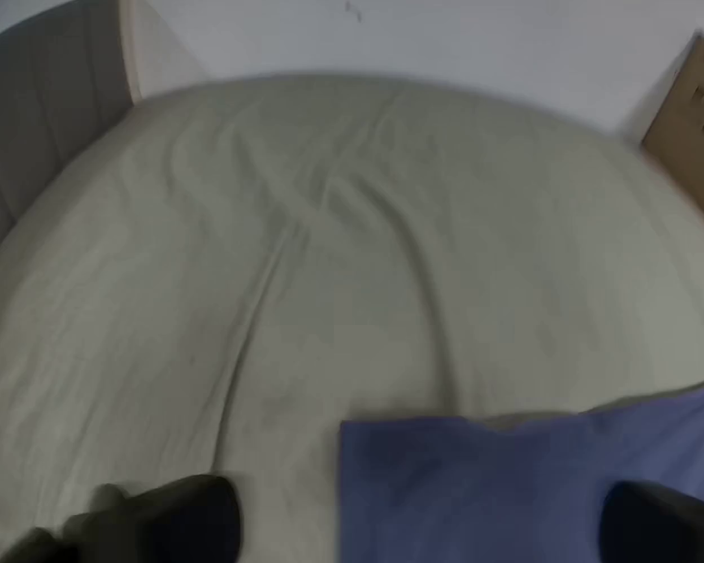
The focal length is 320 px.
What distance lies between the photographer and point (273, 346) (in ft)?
0.706

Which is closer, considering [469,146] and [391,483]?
[391,483]

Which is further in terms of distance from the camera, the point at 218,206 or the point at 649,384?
the point at 218,206

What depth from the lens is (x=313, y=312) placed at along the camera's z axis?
23.3cm

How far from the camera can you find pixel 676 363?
0.617ft

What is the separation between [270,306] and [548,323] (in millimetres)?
219

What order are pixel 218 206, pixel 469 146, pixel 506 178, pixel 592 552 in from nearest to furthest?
1. pixel 592 552
2. pixel 218 206
3. pixel 506 178
4. pixel 469 146

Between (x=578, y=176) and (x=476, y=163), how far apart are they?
20.1 cm

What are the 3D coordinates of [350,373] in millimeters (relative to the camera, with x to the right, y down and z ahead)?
(-2, 58, 200)

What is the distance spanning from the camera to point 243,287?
25.2 centimetres

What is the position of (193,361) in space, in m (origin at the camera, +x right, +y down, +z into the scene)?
(-0.114, 0.051, 0.209)

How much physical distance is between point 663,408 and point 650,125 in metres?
1.036

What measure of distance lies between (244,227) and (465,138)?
372 mm

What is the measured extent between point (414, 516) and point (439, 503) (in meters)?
0.016

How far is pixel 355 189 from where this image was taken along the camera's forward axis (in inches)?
13.55

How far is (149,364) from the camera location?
0.207 metres

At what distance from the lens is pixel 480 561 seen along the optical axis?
0.365 feet

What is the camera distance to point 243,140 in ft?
1.478

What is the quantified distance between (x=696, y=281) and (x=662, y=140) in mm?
705

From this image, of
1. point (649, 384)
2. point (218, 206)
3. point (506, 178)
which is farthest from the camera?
point (506, 178)

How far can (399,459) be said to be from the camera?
6.28 inches

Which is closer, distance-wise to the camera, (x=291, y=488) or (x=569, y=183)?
(x=291, y=488)

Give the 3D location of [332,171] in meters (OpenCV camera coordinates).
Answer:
(-0.027, -0.130, 0.372)
